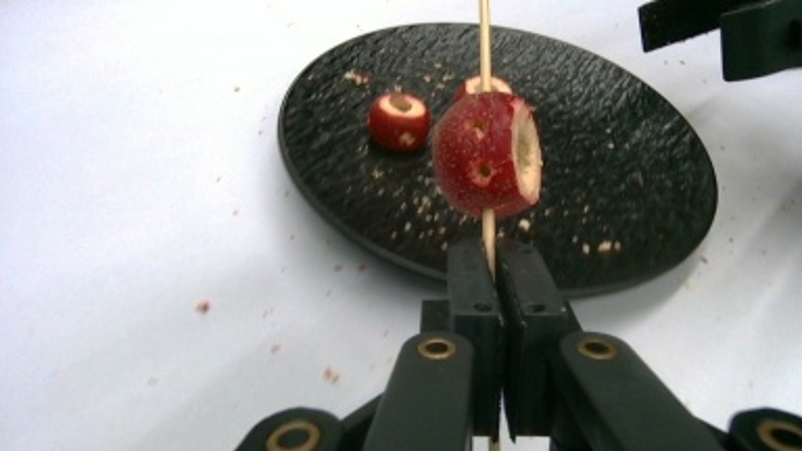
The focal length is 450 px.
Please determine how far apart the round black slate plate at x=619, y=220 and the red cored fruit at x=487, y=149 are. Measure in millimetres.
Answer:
134 millimetres
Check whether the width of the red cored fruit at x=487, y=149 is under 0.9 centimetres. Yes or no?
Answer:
no
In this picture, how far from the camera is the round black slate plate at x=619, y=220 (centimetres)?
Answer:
Roughly 19.7 centimetres from the viewpoint.
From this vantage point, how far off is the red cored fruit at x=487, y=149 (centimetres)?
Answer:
I'd say 8.2 centimetres.
